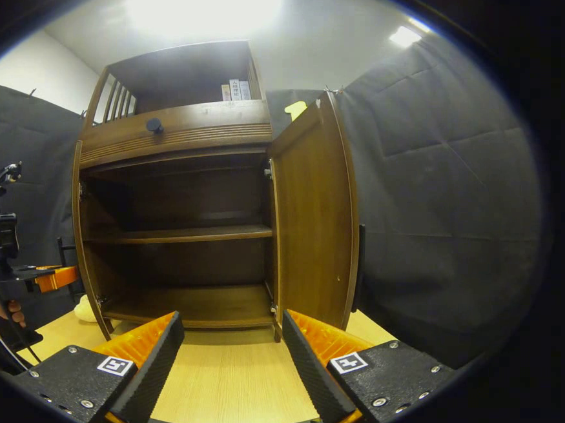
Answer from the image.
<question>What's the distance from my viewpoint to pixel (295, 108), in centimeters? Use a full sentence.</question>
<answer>Along the camera's viewing axis, pixel (295, 108) is 122.4 centimeters out.</answer>
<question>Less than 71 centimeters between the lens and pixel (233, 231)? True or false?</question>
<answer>True</answer>
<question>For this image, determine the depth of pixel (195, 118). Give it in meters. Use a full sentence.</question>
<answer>Pixel (195, 118) sits 0.434 meters from the camera.</answer>
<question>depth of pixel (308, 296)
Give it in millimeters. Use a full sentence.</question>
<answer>Along the camera's viewing axis, pixel (308, 296) is 332 millimeters out.</answer>
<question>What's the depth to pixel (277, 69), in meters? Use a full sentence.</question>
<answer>In camera coordinates, pixel (277, 69) has a depth of 1.230 meters.</answer>
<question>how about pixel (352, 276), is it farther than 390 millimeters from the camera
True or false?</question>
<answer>False</answer>
